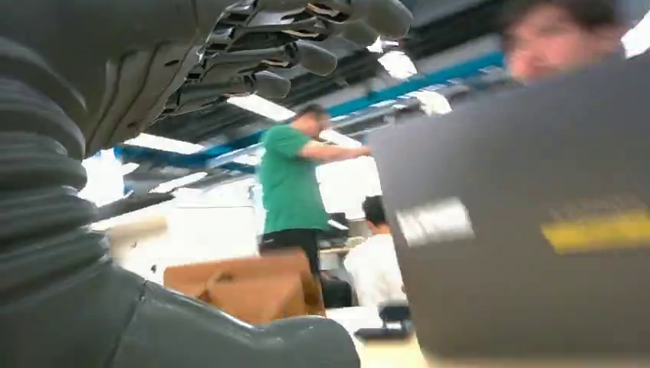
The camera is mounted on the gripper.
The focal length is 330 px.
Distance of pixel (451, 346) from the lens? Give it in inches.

12.4

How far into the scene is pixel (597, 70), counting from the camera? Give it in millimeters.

253

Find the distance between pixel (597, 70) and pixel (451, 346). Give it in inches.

10.5

